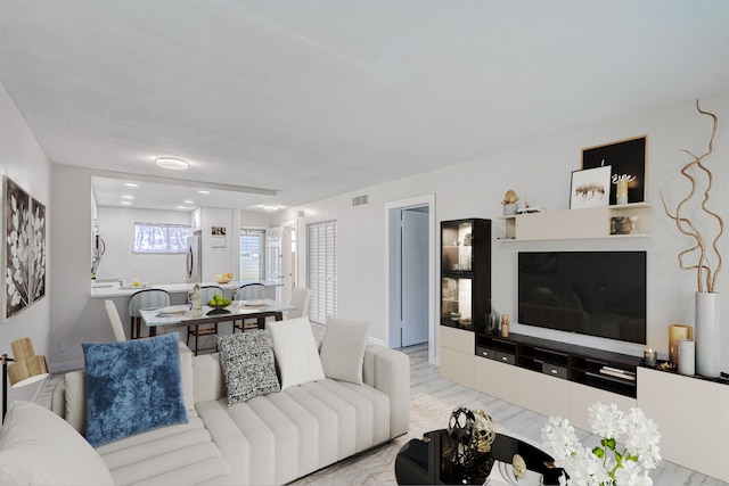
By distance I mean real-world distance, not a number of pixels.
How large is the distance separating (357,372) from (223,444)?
1.09 meters

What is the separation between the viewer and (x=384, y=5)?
1553 millimetres

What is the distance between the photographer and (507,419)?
3.08 metres

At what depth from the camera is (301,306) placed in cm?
493

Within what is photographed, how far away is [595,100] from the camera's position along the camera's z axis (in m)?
2.57

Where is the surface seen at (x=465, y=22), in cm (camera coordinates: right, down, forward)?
(48, -105, 167)

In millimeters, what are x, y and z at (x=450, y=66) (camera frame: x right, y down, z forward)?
(509, -1044, 2074)

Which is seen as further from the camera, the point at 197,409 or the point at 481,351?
the point at 481,351

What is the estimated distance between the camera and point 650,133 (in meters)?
2.82

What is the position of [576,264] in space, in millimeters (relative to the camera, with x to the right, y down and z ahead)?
(1951, 199, 3221)

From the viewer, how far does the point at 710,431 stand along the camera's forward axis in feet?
7.60

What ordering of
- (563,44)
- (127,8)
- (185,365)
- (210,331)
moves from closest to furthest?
1. (127,8)
2. (563,44)
3. (185,365)
4. (210,331)

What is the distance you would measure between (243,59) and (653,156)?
3.14 metres

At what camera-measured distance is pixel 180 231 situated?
8.36m

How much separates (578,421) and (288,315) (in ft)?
12.3

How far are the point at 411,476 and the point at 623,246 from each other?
2.58m

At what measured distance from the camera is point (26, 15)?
163 cm

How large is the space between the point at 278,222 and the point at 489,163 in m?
6.12

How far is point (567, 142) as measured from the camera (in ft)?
10.9

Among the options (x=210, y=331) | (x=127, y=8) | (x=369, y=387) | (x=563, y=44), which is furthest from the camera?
(x=210, y=331)

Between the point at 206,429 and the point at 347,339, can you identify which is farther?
the point at 347,339

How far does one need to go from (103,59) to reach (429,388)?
12.7ft
